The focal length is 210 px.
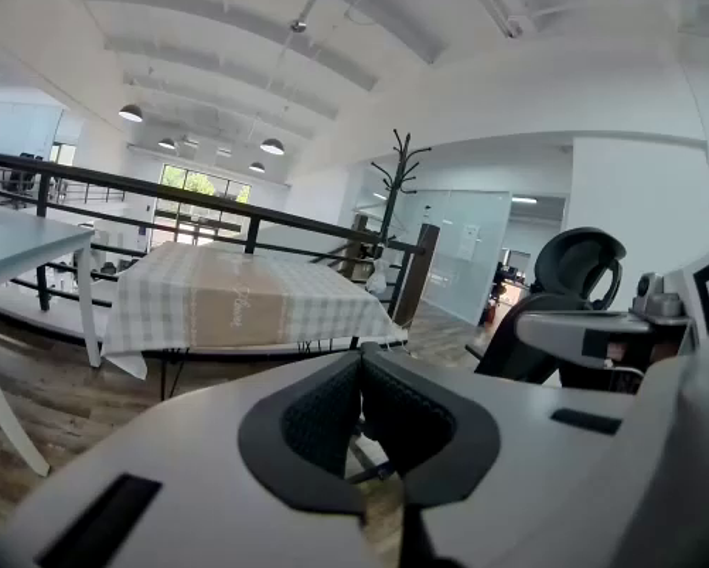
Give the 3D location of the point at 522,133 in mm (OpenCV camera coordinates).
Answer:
(1402, -1186, 1208)

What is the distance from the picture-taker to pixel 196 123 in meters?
3.953

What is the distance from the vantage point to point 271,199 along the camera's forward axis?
5903mm

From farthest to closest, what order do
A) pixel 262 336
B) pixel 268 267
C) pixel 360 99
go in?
1. pixel 360 99
2. pixel 268 267
3. pixel 262 336

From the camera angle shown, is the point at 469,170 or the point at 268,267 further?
the point at 469,170

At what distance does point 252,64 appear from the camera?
242.2 cm

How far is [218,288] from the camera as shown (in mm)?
647

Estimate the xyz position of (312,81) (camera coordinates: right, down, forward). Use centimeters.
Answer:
(-84.2, -374.9, 291.8)

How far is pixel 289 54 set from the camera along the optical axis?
7.302 ft

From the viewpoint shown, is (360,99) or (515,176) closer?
(515,176)

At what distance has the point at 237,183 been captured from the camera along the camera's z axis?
537.4 cm

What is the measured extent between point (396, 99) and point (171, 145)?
5807 mm

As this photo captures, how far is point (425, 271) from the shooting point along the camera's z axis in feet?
7.170

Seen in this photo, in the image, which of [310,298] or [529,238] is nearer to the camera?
[310,298]

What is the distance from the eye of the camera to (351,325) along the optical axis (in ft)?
3.235

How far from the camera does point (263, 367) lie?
1.373 m

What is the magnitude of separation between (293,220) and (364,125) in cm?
308.4

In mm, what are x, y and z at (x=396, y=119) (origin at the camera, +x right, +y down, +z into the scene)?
(611, -2344, 2496)

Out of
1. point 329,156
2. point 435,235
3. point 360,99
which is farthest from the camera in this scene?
point 329,156

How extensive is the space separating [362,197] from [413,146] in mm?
2129

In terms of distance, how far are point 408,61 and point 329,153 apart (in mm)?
2435

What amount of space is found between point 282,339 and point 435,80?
127.52 inches

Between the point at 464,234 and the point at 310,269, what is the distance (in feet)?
11.343
